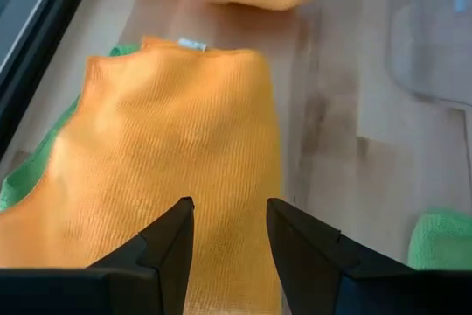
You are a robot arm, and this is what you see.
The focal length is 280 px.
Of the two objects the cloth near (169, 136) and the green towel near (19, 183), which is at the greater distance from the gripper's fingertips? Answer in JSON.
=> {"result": "green towel"}
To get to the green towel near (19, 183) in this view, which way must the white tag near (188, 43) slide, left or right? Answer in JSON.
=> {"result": "left"}
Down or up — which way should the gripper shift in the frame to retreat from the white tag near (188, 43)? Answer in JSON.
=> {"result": "down"}
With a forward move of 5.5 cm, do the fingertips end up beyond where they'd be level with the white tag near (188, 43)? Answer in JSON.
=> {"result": false}
